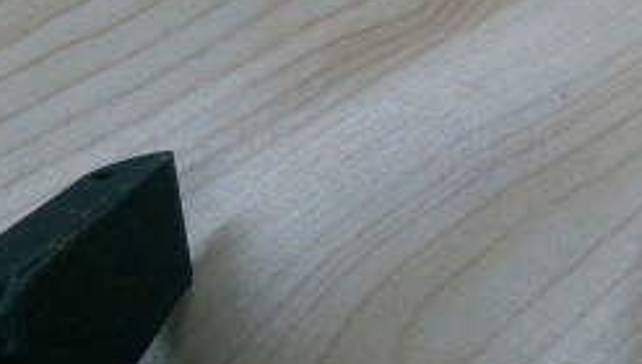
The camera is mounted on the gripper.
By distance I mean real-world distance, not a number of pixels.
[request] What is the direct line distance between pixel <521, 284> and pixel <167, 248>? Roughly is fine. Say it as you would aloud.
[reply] six centimetres
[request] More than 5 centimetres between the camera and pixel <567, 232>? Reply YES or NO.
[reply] YES
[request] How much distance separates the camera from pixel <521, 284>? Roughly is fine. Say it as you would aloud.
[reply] nine centimetres
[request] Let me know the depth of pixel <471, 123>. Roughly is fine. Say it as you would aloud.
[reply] ten centimetres
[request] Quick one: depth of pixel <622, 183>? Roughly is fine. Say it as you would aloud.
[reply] nine centimetres
